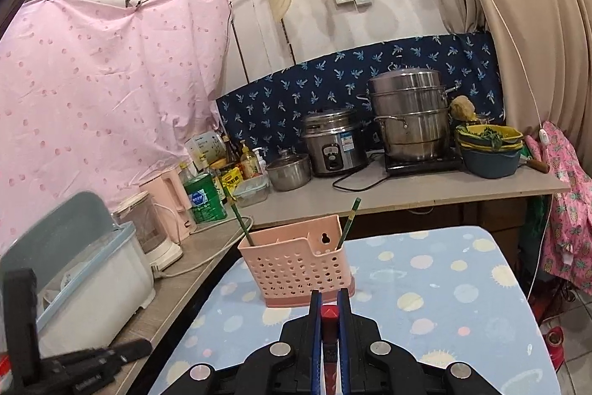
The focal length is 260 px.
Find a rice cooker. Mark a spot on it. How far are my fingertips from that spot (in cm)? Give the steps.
Where the fingertips would meet: at (332, 306), depth ~ 12.9 cm
Rice cooker: at (332, 134), depth ~ 94.5 cm
Forward = object depth - fingertip depth = 94.5 - 12.9 = 81.6 cm
Right of the fingertips ~ 0.6 cm
Down from the fingertips ~ -42.3 cm
Straight-line distance = sqrt(forward**2 + right**2 + down**2) = sqrt(81.6**2 + 0.6**2 + (-42.3)**2) = 91.9 cm
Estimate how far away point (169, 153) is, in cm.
92.4
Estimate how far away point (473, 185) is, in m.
0.71
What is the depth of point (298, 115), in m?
1.20
